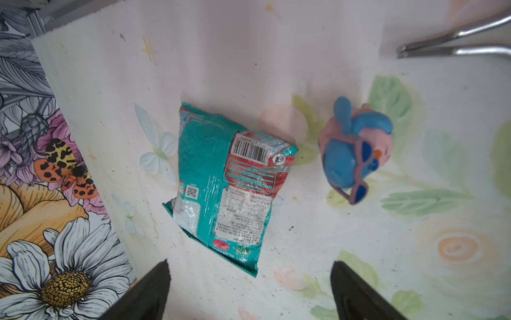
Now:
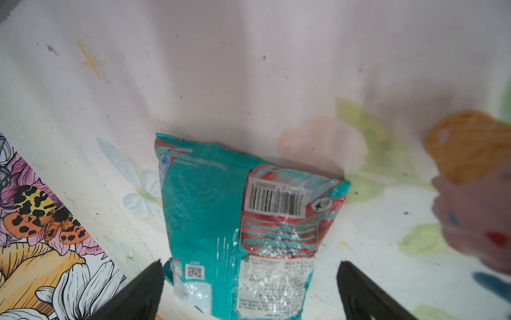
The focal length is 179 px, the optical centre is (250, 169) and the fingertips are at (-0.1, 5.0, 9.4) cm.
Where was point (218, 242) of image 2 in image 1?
[210, 173]
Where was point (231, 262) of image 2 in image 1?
[216, 188]
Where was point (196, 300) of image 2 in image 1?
[188, 216]
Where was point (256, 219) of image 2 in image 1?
[237, 160]
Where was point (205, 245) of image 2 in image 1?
[201, 172]
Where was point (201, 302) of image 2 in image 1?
[191, 219]
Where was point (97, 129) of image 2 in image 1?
[136, 97]
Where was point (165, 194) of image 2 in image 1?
[182, 140]
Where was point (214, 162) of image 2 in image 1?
[217, 123]
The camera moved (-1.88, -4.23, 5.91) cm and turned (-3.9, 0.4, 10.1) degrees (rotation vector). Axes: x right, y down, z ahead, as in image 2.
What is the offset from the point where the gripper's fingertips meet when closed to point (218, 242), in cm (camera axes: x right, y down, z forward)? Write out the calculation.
Same point in image 1: (210, 173)
Lens distortion: small
With the camera's turn undone = (210, 173) rotated by (3.9, -0.4, -10.1) degrees = (209, 168)
Disparity in y = 168 - 242 = -74 px
Pixels from centre = 168 - 169 = -1 px
Depth = (focal length * move down - pixels from centre * move ahead) / disparity = (179 * (-4.23) - (-1) * 5.91) / (-74) = (-757.17 - (-5.91)) / (-74) = -751.26 / (-74) = 10.2 cm
Right of the camera: about -1.8 cm
Down from the camera: about 3.8 cm
Offset = (right, down, depth) - fingertips = (-1.8, 3.8, 10.2) - (-0.1, 5.0, 9.4) = (-1.7, -1.2, 0.8) cm
Between the fingers? maybe
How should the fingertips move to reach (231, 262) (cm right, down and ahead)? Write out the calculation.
Same point in image 1: (216, 188)
Lens distortion: small
With the camera's turn undone = (216, 188) rotated by (3.9, -0.4, -10.1) degrees = (218, 182)
Disparity in y = 182 - 262 = -80 px
Pixels from centre = 182 - 169 = 13 px
Depth = (focal length * move down - pixels from centre * move ahead) / disparity = (179 * (-4.23) - 13 * 5.91) / (-80) = (-757.17 - 76.83) / (-80) = -834 / (-80) = 10.4 cm
Right of the camera: about -1.1 cm
Down from the camera: about 5.0 cm
Offset = (right, down, depth) - fingertips = (-1.1, 5.0, 10.4) - (-0.1, 5.0, 9.4) = (-1.0, 0.0, 1.0) cm
Between the fingers? maybe
